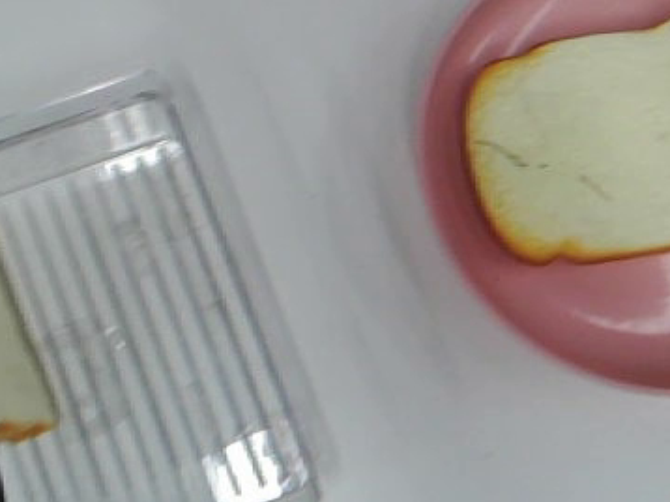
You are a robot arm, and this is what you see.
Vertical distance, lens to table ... 42.2 centimeters
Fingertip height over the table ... 29.8 centimeters
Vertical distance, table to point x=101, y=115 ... 4.6 centimeters
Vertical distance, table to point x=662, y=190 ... 2.5 centimeters
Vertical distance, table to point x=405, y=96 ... 0.0 centimeters
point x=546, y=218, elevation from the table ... 2.5 centimeters
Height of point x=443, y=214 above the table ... 2.2 centimeters
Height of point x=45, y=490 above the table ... 0.0 centimeters
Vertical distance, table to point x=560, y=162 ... 2.4 centimeters
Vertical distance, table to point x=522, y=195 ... 2.5 centimeters
